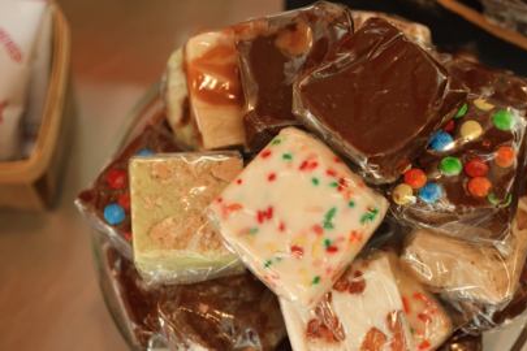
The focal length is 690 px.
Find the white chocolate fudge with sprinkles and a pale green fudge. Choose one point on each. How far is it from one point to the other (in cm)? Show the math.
White chocolate fudge with sprinkles: pixel (298, 216), depth ≈ 21.8 cm
Pale green fudge: pixel (180, 216), depth ≈ 23.7 cm
Difference in the image plane ≈ 4.1 cm
Depth difference = 23.7 - 21.8 = 1.9 cm
Distance = √(difference in the image plane² + depth difference²) = √(4.1² + 1.9²) = 4.5 cm
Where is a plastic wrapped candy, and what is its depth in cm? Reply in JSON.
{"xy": [475, 159], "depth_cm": 22.5}
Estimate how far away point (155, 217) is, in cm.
23.6
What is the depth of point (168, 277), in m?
0.244
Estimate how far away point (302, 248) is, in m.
0.216
